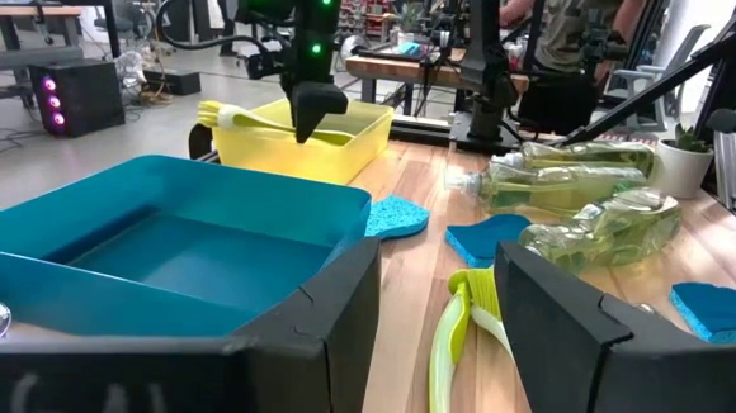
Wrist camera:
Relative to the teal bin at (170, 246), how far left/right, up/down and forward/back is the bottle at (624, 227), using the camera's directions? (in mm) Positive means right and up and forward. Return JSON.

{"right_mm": 447, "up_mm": 18, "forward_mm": 11}

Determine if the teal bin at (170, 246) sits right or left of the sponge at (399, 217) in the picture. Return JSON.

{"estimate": "left"}

